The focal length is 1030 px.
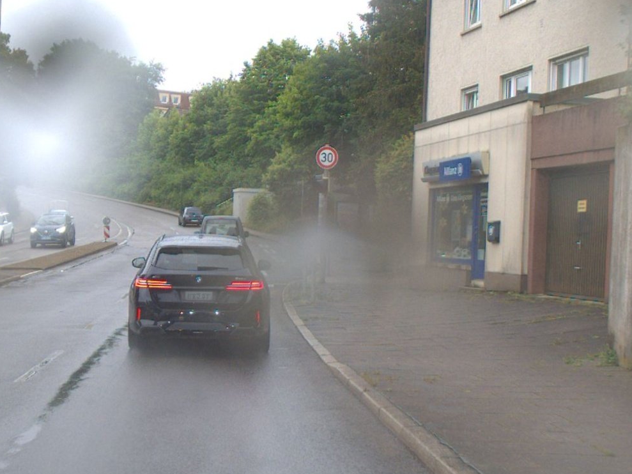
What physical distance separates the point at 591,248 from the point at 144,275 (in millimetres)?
9266

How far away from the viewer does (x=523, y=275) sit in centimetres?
2044

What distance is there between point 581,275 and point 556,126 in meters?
2.68

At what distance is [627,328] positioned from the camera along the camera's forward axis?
12299 millimetres

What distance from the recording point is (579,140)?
18.8 metres

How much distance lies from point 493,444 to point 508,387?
3.02 m

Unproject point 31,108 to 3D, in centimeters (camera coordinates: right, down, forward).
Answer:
(-2169, -939, 7718)

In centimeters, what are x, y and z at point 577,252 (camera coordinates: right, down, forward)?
(471, 27, 1930)

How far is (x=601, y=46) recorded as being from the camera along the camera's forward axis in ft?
72.4

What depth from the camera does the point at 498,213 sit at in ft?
71.0

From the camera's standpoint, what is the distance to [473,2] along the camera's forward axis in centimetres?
2894

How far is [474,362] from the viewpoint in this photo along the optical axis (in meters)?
11.9

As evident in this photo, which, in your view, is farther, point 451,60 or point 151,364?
point 451,60

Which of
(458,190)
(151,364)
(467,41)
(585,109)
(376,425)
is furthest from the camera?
(467,41)

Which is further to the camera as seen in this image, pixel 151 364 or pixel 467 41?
pixel 467 41

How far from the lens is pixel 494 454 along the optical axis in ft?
22.5

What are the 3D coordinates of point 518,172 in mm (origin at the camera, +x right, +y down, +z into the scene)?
(3940, -1209, 20752)

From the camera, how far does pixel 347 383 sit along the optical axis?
10535 mm

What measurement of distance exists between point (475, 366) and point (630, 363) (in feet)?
5.69

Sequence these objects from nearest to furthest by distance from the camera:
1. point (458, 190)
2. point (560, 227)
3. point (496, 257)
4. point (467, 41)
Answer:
point (560, 227), point (496, 257), point (458, 190), point (467, 41)

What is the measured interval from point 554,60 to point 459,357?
519 inches

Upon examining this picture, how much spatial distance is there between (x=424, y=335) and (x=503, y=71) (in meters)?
12.9

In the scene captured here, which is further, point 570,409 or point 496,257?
point 496,257
